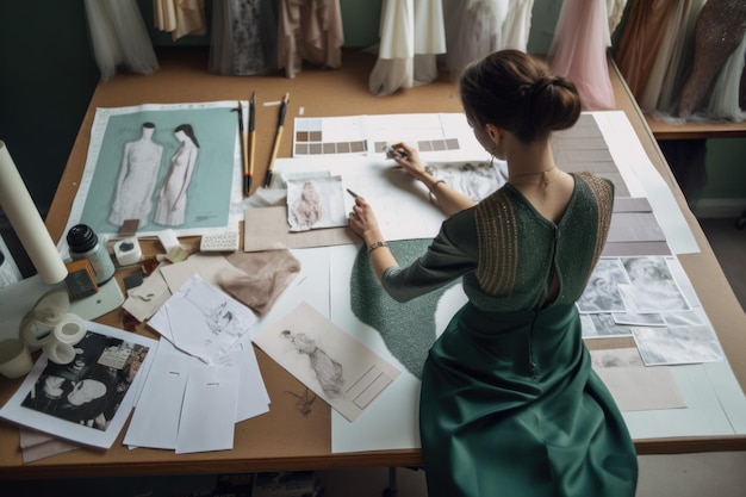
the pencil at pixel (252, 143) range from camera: 1.8 meters
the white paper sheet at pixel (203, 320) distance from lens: 1.5 meters
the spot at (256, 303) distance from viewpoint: 1.5 meters
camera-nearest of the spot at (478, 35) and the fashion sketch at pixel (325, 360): the fashion sketch at pixel (325, 360)
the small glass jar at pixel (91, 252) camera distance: 1.5 meters
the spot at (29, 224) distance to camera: 1.4 meters
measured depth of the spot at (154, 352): 1.5 meters
